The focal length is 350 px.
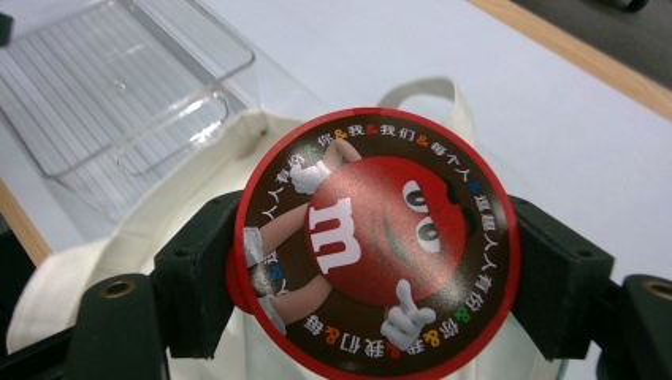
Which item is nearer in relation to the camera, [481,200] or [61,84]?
[481,200]

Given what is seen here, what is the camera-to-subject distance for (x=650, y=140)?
0.34 metres

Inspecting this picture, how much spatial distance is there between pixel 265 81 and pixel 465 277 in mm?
310

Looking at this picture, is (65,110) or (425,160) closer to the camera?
(425,160)

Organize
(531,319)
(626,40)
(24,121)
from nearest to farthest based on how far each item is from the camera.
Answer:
(531,319), (24,121), (626,40)

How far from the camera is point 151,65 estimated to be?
342 mm

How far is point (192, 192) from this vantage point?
220 mm

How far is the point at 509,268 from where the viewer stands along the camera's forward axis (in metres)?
0.08

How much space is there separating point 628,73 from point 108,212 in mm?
564

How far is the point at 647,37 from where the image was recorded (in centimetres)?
133.5

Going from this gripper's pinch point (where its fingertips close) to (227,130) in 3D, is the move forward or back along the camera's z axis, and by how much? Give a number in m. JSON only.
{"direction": "forward", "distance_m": 0.094}

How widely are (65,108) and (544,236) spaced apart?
383 mm

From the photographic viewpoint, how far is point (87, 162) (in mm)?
286

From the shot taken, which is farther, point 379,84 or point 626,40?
point 626,40

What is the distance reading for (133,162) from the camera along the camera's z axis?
288 mm

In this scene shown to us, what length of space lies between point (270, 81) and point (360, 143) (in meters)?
0.28

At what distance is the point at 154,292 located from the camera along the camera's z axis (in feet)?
0.21

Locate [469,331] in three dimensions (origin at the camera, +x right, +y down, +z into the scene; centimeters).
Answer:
(2.9, 3.0, 7.3)

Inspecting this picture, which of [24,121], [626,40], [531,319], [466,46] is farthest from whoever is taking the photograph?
[626,40]

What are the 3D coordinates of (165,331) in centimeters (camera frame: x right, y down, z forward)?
(-3.3, 2.8, 6.7)

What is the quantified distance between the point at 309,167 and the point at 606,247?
0.31m

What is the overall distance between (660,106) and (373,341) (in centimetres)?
48.2

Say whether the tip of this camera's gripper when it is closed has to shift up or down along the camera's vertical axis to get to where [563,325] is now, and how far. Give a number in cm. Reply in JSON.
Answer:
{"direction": "down", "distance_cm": 2.0}

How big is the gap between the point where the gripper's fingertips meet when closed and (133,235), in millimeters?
157

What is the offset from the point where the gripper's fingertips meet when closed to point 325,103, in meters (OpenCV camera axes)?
(-0.018, -0.090, 0.221)

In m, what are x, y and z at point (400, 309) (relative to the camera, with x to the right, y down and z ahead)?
(0.014, 0.026, 0.074)

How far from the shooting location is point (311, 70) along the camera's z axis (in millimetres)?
352
